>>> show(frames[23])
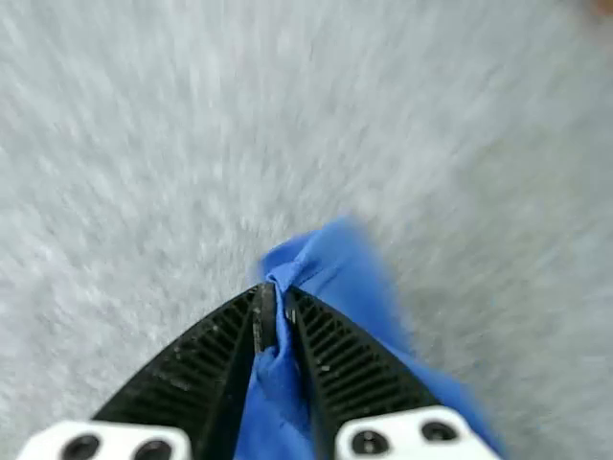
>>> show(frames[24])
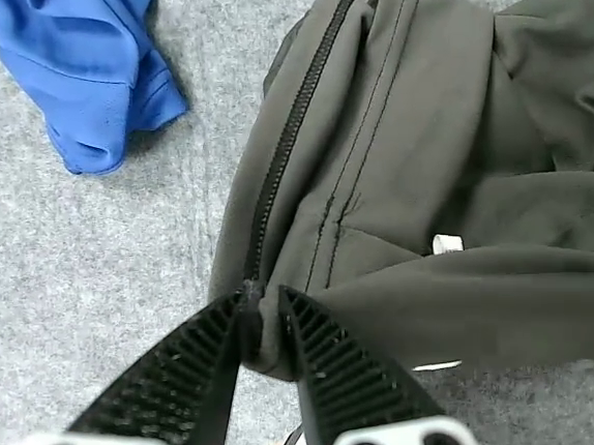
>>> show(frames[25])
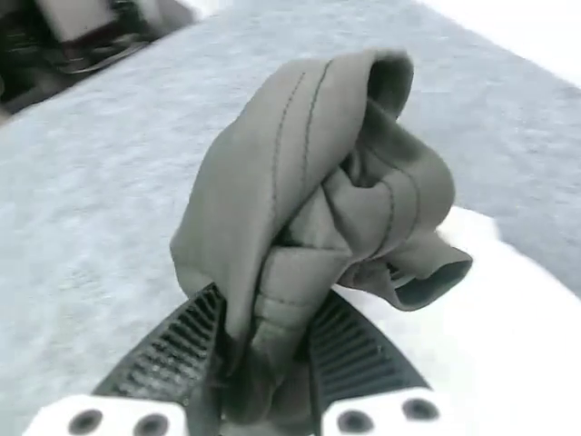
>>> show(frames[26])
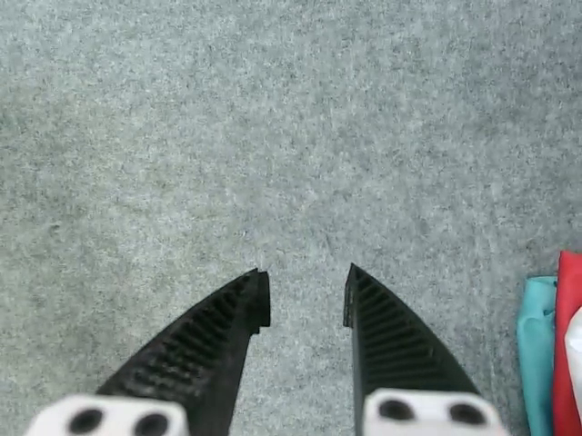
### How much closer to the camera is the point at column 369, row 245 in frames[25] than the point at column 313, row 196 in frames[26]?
15.9 centimeters

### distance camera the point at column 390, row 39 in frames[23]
About 25.6 centimeters

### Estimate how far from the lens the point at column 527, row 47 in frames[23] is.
About 26.4 centimeters

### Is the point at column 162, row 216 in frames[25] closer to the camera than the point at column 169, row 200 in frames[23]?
No

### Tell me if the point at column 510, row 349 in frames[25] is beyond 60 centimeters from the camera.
No

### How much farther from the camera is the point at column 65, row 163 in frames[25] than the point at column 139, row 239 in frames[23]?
15.1 centimeters

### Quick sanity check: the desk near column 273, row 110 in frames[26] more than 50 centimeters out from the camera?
No

